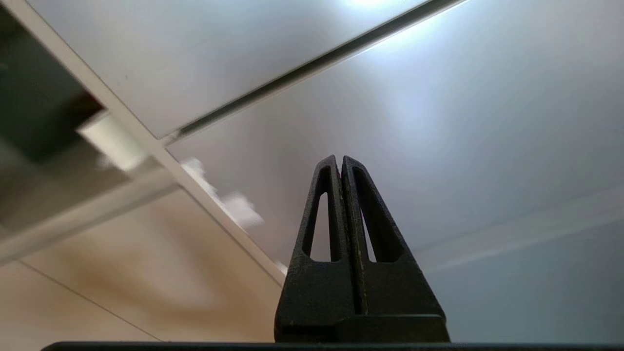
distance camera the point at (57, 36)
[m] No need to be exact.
About 0.29 meters
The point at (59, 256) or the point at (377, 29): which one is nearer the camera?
The point at (377, 29)
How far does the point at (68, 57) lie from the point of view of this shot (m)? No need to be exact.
About 0.30 meters
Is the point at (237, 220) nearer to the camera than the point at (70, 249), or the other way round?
The point at (237, 220)
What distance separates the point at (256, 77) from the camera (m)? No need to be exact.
About 0.31 meters
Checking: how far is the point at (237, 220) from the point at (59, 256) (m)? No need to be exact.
About 0.46 meters
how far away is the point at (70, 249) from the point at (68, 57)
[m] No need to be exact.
About 0.48 meters
